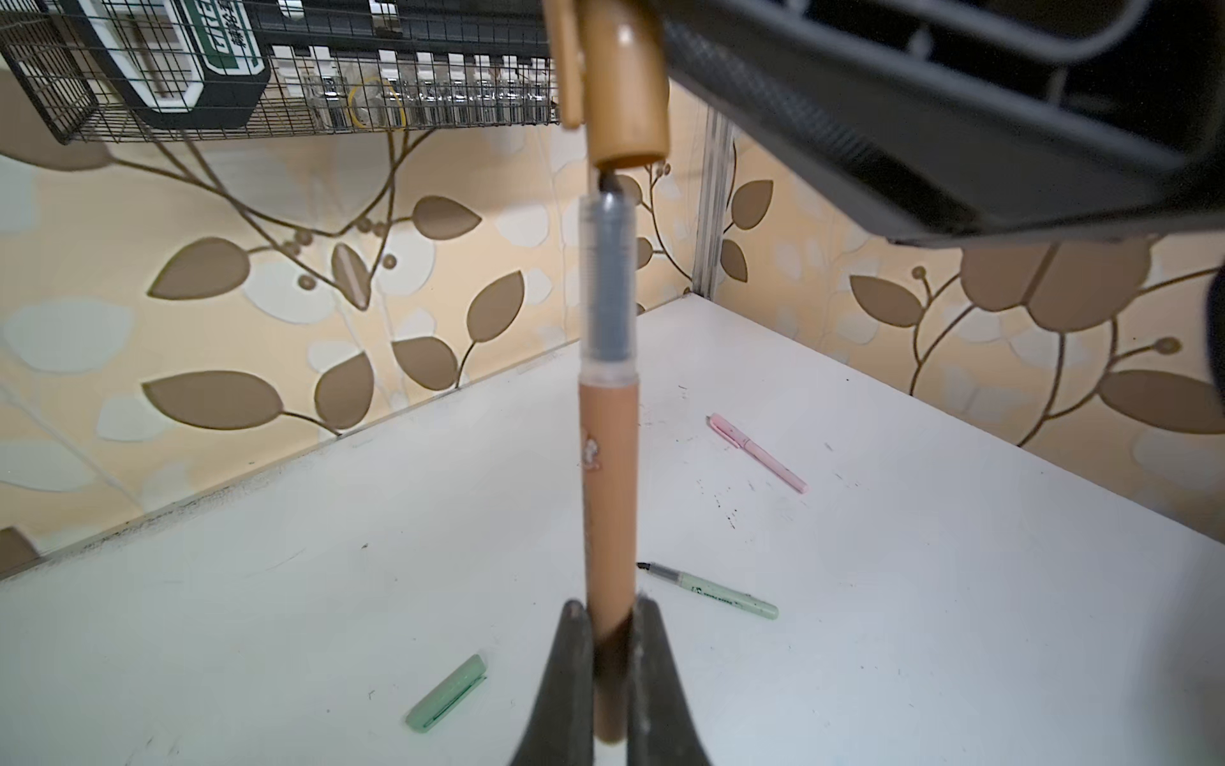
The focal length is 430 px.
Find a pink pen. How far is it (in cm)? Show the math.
Position in the image: (758, 454)
Opposite edges: (709, 417), (804, 490)
Size in the image = sqrt((804 - 709)^2 + (490 - 417)^2) = 120 px
Physical size ≈ 13.6 cm
Distance from the camera = focal length * physical size / size in the image = 430 * 13.6 / 120 = 48.7 cm
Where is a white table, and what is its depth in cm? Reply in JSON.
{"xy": [231, 630], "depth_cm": 35.9}
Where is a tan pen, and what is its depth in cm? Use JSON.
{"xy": [610, 477], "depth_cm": 7.6}
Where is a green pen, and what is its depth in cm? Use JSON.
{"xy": [716, 592], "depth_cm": 36.9}
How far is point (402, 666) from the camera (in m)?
0.334
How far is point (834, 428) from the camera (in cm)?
52.7
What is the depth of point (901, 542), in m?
0.405
